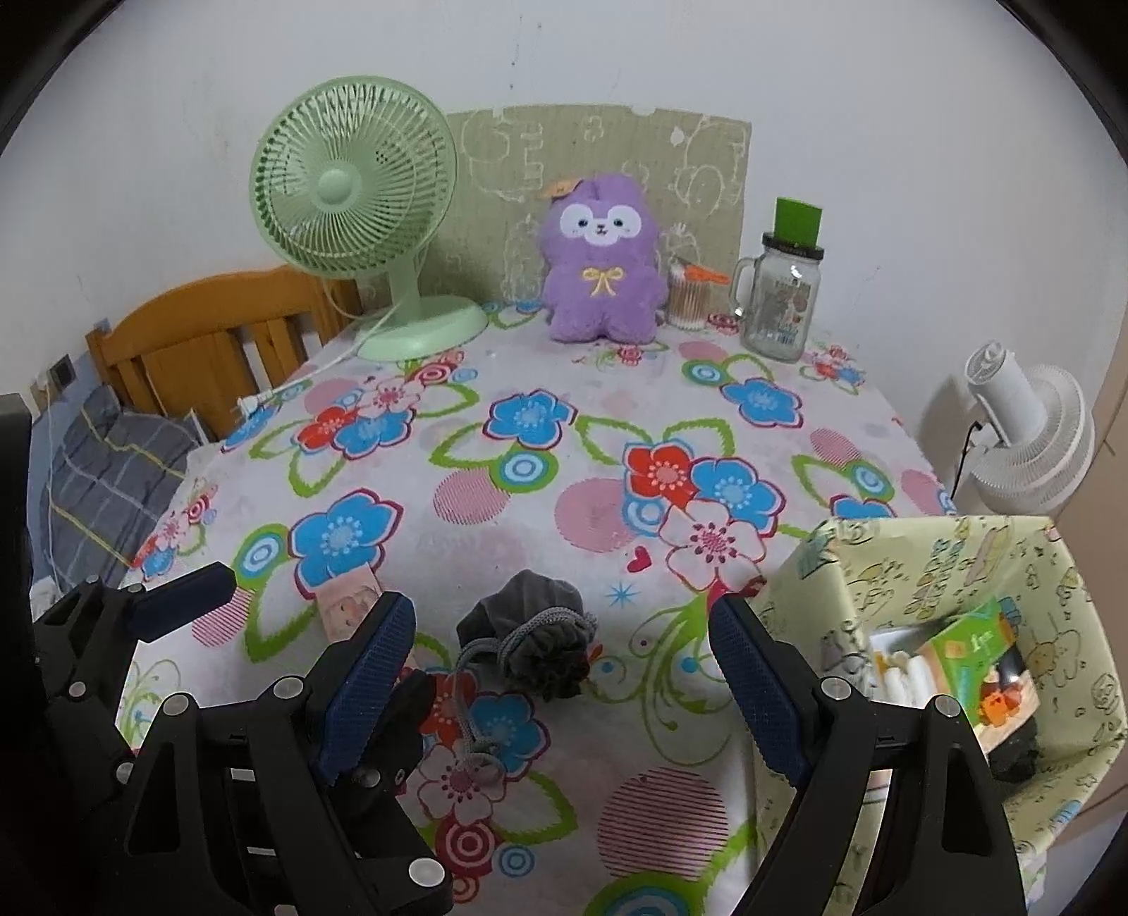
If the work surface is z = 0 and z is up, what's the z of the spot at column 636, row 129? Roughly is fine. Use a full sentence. The spot at column 636, row 129 is 246 millimeters above the work surface.
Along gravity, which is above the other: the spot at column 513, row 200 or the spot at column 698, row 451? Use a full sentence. The one that's higher is the spot at column 513, row 200.
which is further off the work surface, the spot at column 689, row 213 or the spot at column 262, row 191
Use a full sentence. Of the spot at column 689, row 213 and the spot at column 262, row 191, the spot at column 262, row 191 is higher.
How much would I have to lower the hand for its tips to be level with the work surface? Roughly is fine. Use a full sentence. The tool tip's height over the work surface is 88 millimeters.
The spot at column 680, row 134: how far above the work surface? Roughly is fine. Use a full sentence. The spot at column 680, row 134 is 245 millimeters above the work surface.
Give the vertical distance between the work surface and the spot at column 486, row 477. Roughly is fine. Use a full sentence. Relative to the work surface, the height of the spot at column 486, row 477 is 0 millimeters.
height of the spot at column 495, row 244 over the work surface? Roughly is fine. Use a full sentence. The spot at column 495, row 244 is 83 millimeters above the work surface.
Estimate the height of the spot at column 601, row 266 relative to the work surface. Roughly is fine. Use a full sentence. Measured up from the work surface, the spot at column 601, row 266 is at 84 millimeters.
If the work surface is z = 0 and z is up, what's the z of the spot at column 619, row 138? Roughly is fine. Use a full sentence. Relative to the work surface, the height of the spot at column 619, row 138 is 232 millimeters.
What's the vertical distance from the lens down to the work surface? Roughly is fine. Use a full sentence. The lens's height over the work surface is 203 millimeters.
